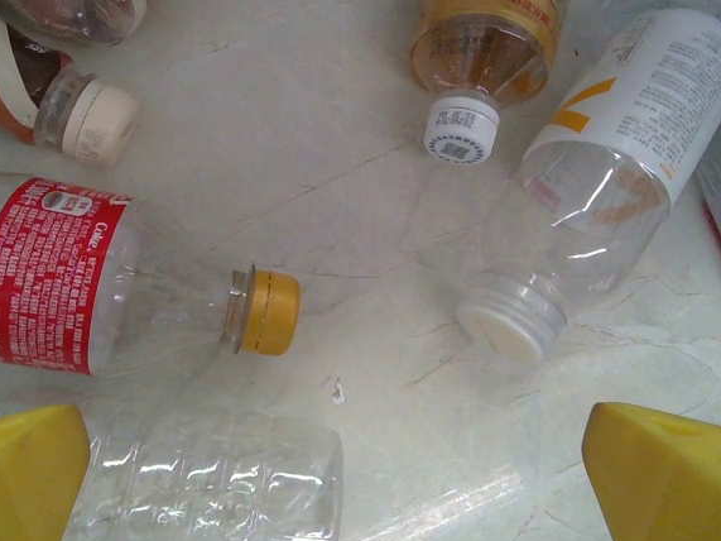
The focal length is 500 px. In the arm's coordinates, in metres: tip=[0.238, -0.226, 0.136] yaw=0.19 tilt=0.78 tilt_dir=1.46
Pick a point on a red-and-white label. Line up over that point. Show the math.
Red-and-white label: at (51, 237)
Spot straight below the gripper: (269, 414)
Gap right in the image ≈ -0.068 m
Gap up in the image ≈ 0.051 m
Image right, in the arm's axes = (cos(yaw), sin(yaw)) = (cos(0.19), sin(0.19)) = (0.982, 0.189)
Image up, in the arm's axes = (-sin(yaw), cos(yaw)) = (-0.189, 0.982)
Move = gap right × image right + gap up × image up = -0.068 × (0.982, 0.189) + 0.051 × (-0.189, 0.982) = (-0.076, 0.037) m
Target = tip + move = (0.238, -0.226) + (-0.076, 0.037) = (0.162, -0.189) m
Distance to move = √((-0.076)² + 0.037²) = 0.085 m
Lined up to begin with (within 0.02 m)? 0.085 ≥ 0.02, so no
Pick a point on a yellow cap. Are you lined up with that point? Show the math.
Yellow cap: at (275, 298)
Spot straight below the gripper: (269, 414)
Gap right in the image ≈ 0.000 m
Gap up in the image ≈ 0.038 m
Image right, in the arm's axes = (cos(yaw), sin(yaw)) = (cos(0.19), sin(0.19)) = (0.982, 0.189)
Image up, in the arm's axes = (-sin(yaw), cos(yaw)) = (-0.189, 0.982)
Move = gap right × image right + gap up × image up = 0.000 × (0.982, 0.189) + 0.038 × (-0.189, 0.982) = (-0.007, 0.037) m
Target = tip + move = (0.238, -0.226) + (-0.007, 0.037) = (0.231, -0.189) m
Distance to move = √((-0.007)² + 0.037²) = 0.038 m
Lined up (within 0.02 m)? 0.038 ≥ 0.02, so no
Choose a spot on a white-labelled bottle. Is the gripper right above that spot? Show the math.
White-labelled bottle: at (604, 173)
Spot straight below the gripper: (269, 414)
Gap right in the image ≈ 0.132 m
Gap up in the image ≈ 0.091 m
Image right, in the arm's axes = (cos(yaw), sin(yaw)) = (cos(0.19), sin(0.19)) = (0.982, 0.189)
Image up, in the arm's axes = (-sin(yaw), cos(yaw)) = (-0.189, 0.982)
Move = gap right × image right + gap up × image up = 0.132 × (0.982, 0.189) + 0.091 × (-0.189, 0.982) = (0.112, 0.114) m
Target = tip + move = (0.238, -0.226) + (0.112, 0.114) = (0.350, -0.112) m
Distance to move = √(0.112² + 0.114²) = 0.160 m
Lined up (within 0.02 m)? 0.160 ≥ 0.02, so no
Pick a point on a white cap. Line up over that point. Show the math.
White cap: at (462, 125)
Spot straight below the gripper: (269, 414)
Gap right in the image ≈ 0.077 m
Gap up in the image ≈ 0.113 m
Image right, in the arm's axes = (cos(yaw), sin(yaw)) = (cos(0.19), sin(0.19)) = (0.982, 0.189)
Image up, in the arm's axes = (-sin(yaw), cos(yaw)) = (-0.189, 0.982)
Move = gap right × image right + gap up × image up = 0.077 × (0.982, 0.189) + 0.113 × (-0.189, 0.982) = (0.054, 0.126) m
Target = tip + move = (0.238, -0.226) + (0.054, 0.126) = (0.292, -0.100) m
Distance to move = √(0.054² + 0.126²) = 0.137 m
Lined up to begin with (within 0.02 m)? 0.137 ≥ 0.02, so no
